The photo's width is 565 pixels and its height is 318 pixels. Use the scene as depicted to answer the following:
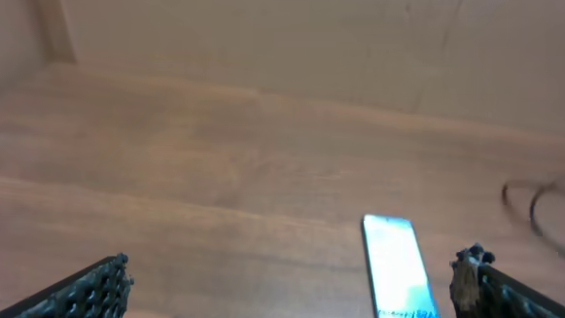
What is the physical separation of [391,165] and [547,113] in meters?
0.469

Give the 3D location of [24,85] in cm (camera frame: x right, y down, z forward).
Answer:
(-54.0, -15.5, 65.1)

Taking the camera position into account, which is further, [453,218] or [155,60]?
[155,60]

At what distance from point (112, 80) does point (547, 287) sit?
877 mm

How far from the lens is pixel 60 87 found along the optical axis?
2.180 ft

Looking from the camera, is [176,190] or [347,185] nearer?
[176,190]

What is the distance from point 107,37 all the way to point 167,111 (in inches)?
9.67

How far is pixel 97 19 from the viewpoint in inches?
26.91

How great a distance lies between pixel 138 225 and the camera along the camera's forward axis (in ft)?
1.399

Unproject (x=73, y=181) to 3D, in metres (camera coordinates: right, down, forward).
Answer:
(-0.316, 0.034, 0.471)

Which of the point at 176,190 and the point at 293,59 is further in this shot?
the point at 293,59

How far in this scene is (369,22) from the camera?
65.6 cm

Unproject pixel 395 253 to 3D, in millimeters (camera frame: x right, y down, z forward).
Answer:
(156, 131, 437)

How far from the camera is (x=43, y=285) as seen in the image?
350mm

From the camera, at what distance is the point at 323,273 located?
406 mm

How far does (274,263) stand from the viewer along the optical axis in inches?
16.12

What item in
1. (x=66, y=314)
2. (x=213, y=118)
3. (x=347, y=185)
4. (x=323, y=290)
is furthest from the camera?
(x=213, y=118)

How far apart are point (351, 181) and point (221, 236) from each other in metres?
0.245

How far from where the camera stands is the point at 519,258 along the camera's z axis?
1.527 feet

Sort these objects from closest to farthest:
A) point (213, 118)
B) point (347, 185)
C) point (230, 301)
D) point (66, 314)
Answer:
point (66, 314), point (230, 301), point (347, 185), point (213, 118)

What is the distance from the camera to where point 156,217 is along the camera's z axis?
44.0 cm

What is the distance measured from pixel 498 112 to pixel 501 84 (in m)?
0.074

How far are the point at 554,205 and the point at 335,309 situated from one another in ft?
1.569
